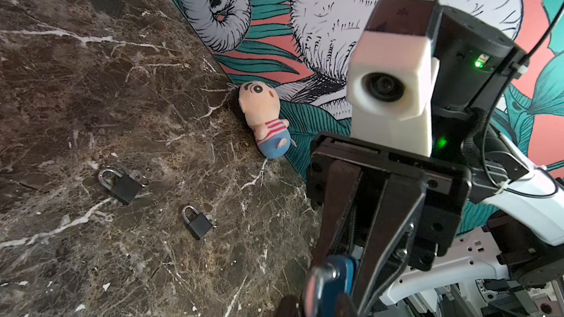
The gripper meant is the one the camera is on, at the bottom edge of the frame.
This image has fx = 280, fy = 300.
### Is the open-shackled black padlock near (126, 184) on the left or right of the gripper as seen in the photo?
left

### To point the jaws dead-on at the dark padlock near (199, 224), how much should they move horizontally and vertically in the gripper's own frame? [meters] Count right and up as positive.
(-0.170, -0.209)

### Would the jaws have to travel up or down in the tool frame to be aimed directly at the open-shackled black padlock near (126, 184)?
down

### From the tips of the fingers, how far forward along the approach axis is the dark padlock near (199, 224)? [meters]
0.281

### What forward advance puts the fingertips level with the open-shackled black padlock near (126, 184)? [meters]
0.260

